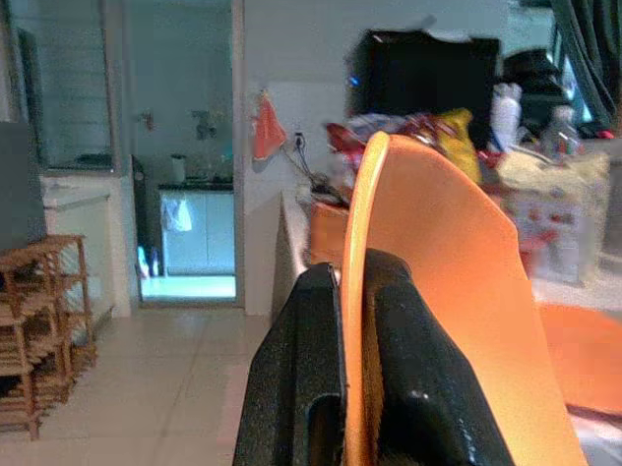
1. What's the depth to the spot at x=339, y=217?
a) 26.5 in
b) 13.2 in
a) 26.5 in
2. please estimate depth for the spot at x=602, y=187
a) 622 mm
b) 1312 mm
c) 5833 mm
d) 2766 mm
a) 622 mm
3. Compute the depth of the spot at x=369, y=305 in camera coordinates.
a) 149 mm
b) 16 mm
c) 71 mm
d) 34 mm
c) 71 mm
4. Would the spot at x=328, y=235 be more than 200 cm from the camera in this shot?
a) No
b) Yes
a) No
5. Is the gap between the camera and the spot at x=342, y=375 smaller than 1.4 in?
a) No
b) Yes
a) No
